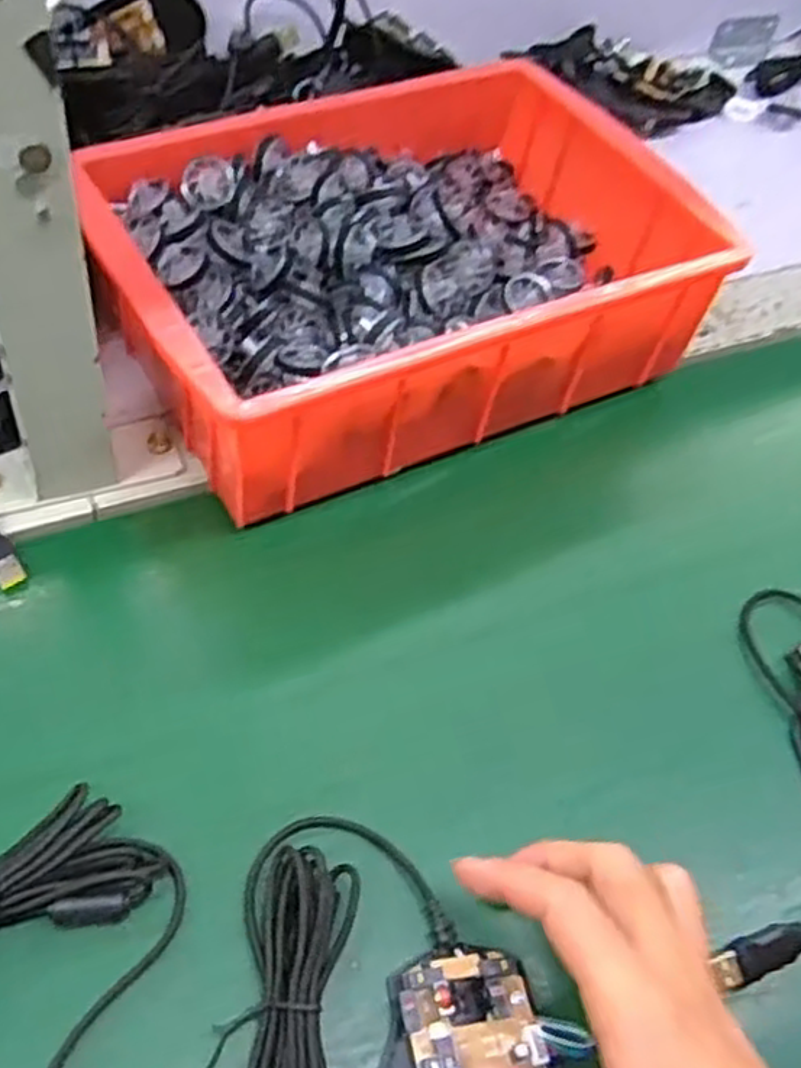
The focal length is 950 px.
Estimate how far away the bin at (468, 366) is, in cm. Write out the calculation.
Edges: (132, 354), (669, 163)
True span ≈ 30.0 cm
Span in the image = √((669 − 132)² + (354 − 163)²) = 570 px
Depth = focal length × true span / span in the image = 950 × 30.0 / 570 = 50.0 cm
